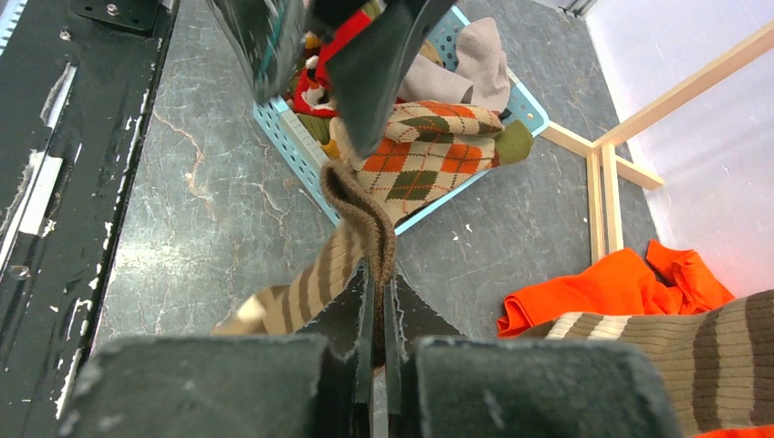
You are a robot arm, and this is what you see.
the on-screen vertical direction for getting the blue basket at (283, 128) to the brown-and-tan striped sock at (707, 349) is down
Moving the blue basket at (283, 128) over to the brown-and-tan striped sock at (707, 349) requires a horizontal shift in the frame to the right.
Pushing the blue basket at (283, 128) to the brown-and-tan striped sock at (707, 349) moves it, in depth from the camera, closer
